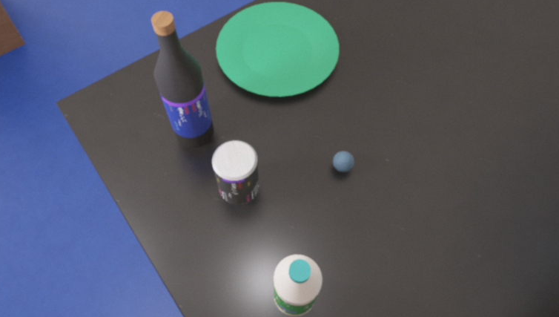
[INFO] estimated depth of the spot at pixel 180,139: 0.852 m
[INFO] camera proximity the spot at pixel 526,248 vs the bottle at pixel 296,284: the bottle at pixel 296,284
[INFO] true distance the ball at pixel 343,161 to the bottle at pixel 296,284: 0.280 m
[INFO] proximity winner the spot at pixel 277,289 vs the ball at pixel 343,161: the spot at pixel 277,289
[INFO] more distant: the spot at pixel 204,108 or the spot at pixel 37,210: the spot at pixel 37,210
